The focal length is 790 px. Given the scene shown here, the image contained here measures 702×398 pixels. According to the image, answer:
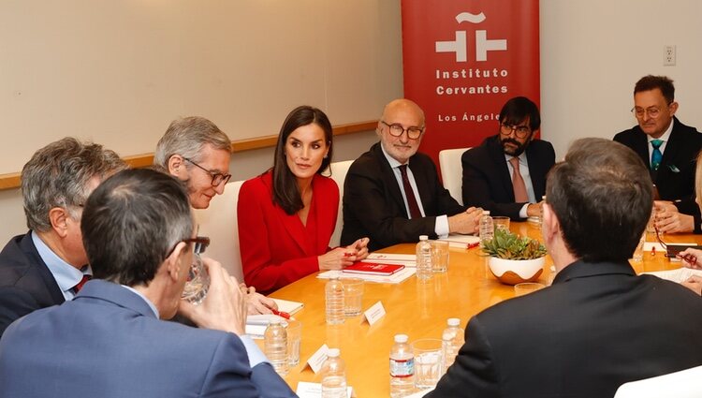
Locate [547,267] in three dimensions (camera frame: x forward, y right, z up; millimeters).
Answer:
(3225, 800, -279)

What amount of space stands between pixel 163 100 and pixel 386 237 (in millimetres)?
1696

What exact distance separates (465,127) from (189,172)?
372 centimetres

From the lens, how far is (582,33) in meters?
6.38

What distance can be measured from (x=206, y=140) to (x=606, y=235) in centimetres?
177

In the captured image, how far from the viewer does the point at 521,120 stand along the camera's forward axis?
4719mm

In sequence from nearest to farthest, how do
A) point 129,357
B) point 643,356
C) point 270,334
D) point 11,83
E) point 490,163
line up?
point 129,357 < point 643,356 < point 270,334 < point 11,83 < point 490,163

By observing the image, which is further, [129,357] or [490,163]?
[490,163]

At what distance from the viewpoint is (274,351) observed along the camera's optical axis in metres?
2.18

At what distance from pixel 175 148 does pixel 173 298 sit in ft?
5.03

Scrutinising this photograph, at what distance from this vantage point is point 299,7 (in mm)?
6000

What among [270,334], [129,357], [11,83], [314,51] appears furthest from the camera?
[314,51]

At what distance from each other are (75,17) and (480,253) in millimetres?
2403

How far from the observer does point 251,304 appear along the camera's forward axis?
2.68m

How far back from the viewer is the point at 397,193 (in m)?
4.18

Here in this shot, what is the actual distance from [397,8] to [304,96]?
173 centimetres

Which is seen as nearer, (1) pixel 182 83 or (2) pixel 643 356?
(2) pixel 643 356

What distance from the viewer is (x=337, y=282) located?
2.66 metres

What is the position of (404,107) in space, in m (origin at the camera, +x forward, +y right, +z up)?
(4.29, 0.29, 0.50)

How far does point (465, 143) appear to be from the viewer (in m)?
6.43

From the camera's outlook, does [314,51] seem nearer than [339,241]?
No

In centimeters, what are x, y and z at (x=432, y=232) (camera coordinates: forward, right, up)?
(385, 40, -16)

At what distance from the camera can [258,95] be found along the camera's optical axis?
221 inches
